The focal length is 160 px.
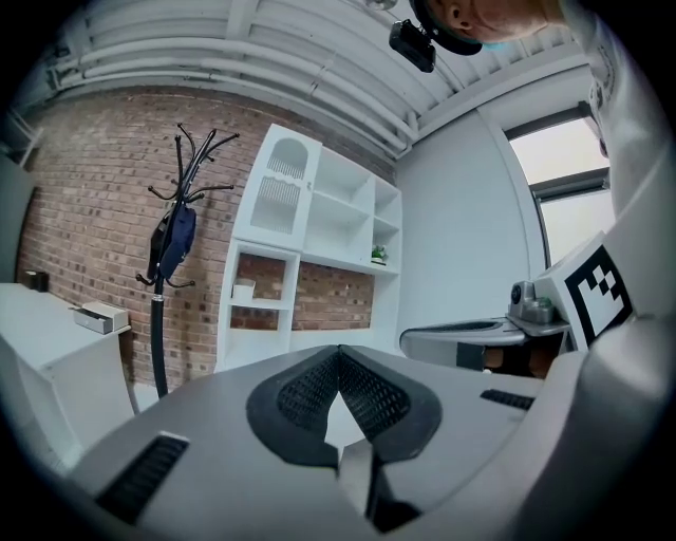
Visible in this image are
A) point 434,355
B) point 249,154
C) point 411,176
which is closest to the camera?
point 434,355

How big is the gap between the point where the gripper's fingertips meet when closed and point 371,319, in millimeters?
1234

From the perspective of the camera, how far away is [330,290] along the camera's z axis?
3.818 feet

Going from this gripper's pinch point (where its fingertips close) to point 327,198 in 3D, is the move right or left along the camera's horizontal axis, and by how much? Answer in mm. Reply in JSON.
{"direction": "left", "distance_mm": 59}

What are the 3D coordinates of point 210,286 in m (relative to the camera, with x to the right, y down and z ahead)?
(-0.724, 0.115, 0.772)

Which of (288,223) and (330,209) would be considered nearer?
(288,223)

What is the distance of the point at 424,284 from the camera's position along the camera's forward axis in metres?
1.258

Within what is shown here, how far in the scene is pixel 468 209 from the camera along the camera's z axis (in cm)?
99.3

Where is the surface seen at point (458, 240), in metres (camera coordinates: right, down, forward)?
(0.937, -0.204, 1.047)

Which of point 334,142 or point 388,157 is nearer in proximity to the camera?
point 334,142

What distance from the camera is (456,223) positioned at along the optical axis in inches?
42.17

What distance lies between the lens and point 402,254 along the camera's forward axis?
1498mm

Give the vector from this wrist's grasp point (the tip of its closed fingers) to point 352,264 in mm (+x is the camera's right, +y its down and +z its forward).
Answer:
(81, -66, 819)

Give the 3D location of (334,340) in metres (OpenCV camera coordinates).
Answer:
(-0.020, 0.514, 1.048)

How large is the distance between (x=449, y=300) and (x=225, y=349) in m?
1.417

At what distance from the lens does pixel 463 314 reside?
37.15 inches

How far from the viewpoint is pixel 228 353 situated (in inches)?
23.39

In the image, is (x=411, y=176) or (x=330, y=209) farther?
(x=411, y=176)

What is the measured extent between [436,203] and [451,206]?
15.3 centimetres

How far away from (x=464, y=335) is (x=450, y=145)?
1.870 meters

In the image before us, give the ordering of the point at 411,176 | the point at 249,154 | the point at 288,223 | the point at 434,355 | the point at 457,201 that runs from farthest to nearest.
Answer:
the point at 411,176 > the point at 457,201 > the point at 249,154 > the point at 288,223 > the point at 434,355

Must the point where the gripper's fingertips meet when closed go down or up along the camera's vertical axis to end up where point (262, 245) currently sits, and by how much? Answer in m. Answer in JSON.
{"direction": "up", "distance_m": 0.145}

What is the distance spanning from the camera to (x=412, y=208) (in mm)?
1464

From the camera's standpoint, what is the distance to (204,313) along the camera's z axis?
0.740 m

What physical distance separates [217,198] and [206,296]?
1.960 feet

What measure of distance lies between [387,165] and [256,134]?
1427mm

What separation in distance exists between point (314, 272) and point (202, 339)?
0.829 m
